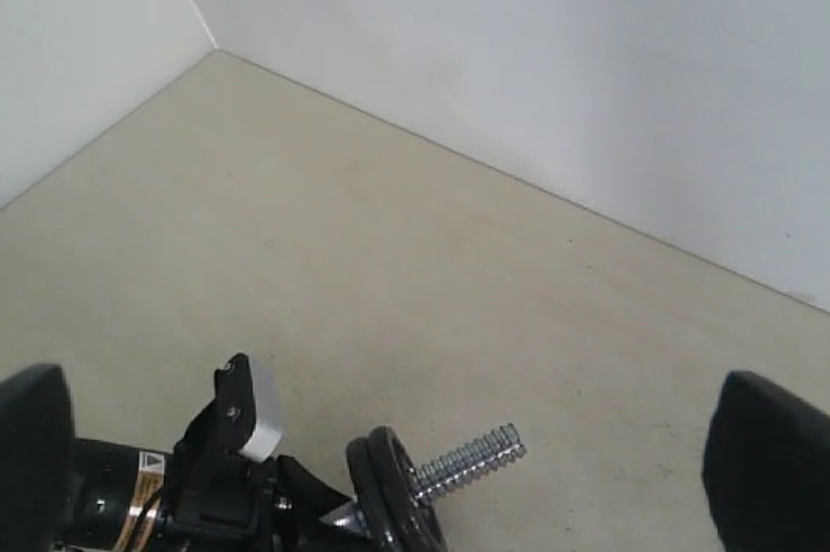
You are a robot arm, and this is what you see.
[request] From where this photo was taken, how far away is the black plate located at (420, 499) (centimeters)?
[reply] 47.0
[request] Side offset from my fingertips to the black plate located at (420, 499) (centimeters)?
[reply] right: 1.7
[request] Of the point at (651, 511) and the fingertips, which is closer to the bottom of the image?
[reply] the point at (651, 511)
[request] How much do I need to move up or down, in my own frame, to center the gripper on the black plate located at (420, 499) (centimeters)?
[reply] down: 25.5
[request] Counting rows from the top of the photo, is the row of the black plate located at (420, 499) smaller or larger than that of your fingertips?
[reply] larger
